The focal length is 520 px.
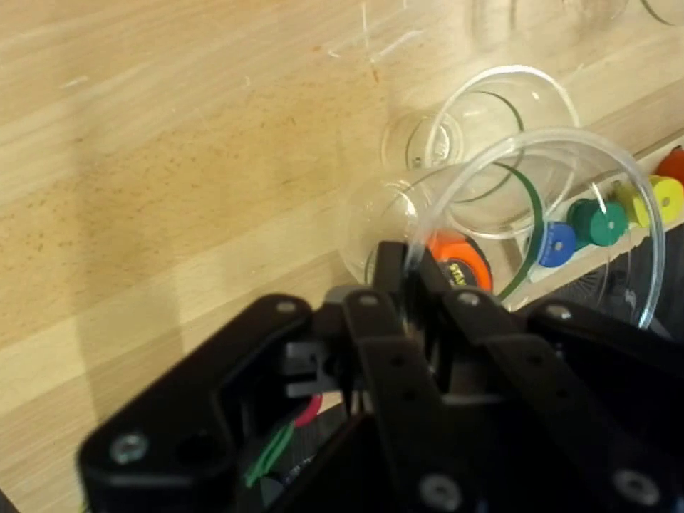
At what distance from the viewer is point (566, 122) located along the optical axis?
1.365 ft

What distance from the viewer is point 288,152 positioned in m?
0.363

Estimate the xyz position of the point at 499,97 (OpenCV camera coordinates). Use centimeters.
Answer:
(11.8, -12.0, 39.5)

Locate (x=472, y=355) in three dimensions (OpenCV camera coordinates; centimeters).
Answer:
(2.8, 2.1, 11.3)

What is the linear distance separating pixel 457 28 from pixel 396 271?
28.1cm

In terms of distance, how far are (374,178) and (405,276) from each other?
238mm

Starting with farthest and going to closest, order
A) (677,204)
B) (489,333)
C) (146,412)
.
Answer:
(677,204) > (489,333) > (146,412)

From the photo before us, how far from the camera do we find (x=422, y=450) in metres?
0.077

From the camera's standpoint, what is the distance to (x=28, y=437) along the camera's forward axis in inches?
14.44

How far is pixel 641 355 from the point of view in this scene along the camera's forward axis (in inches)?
4.42

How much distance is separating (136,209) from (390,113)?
0.190 metres

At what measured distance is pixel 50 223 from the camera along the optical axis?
0.333 metres

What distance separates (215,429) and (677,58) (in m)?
0.483

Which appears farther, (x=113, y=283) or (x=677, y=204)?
(x=677, y=204)

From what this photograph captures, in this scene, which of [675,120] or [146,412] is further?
[675,120]

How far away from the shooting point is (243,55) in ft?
1.108

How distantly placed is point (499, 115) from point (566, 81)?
2.37 inches

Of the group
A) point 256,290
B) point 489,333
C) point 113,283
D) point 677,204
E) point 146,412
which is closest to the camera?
point 146,412

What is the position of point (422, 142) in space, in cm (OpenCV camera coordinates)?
(5.9, -8.5, 38.8)

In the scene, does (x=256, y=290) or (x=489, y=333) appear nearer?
(x=489, y=333)

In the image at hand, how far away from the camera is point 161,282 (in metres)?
0.363

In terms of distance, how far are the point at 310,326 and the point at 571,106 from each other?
14.43 inches

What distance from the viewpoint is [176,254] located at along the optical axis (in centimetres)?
36.1
